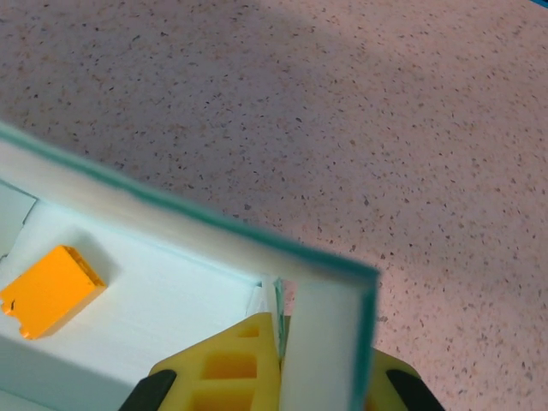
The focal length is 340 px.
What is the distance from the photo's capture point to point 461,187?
23.2cm

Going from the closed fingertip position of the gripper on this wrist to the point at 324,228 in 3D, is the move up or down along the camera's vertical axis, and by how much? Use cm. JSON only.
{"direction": "up", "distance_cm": 2.2}

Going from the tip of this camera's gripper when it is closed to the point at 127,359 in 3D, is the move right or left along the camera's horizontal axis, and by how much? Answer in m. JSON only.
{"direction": "left", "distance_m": 0.083}

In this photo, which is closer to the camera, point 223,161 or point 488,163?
point 223,161

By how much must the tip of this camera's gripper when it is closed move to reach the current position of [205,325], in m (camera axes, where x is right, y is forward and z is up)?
(-0.041, 0.097, -0.032)

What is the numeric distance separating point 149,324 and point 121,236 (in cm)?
5.3

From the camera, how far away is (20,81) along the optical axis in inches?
8.33

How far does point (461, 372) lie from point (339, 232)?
115 mm

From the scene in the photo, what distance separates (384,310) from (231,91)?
0.17 meters

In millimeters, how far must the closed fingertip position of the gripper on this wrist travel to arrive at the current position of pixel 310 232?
124

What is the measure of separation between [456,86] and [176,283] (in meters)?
0.24

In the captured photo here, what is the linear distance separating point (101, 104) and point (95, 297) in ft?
0.40

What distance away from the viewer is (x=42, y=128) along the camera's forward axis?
207 millimetres

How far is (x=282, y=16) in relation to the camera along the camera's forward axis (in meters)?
0.24

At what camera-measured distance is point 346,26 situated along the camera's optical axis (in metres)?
0.25

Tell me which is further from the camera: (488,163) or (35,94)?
(488,163)

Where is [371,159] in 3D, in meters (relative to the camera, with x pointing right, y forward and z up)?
(0.065, 0.228, 0.034)

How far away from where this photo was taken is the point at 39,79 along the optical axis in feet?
0.70

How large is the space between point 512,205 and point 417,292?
9.6cm

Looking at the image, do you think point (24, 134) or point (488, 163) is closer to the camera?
point (24, 134)

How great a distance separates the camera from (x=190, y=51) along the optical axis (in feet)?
0.75

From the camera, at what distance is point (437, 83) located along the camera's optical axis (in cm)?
24.6

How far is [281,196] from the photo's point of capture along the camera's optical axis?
0.708 feet

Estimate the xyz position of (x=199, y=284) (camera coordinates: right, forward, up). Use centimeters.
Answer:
(-4.4, 19.5, -4.4)

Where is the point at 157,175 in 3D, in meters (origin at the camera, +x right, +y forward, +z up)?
(-0.074, 0.210, 0.021)
